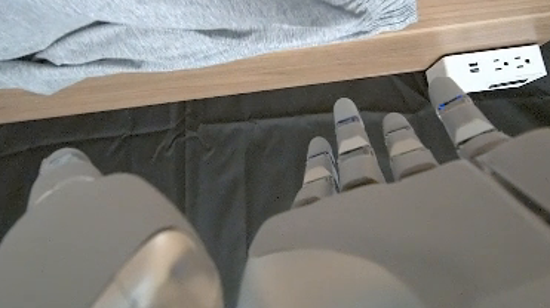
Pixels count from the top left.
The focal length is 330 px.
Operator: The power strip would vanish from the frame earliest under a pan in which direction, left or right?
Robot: left
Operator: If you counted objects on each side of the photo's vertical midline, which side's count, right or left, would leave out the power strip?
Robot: left
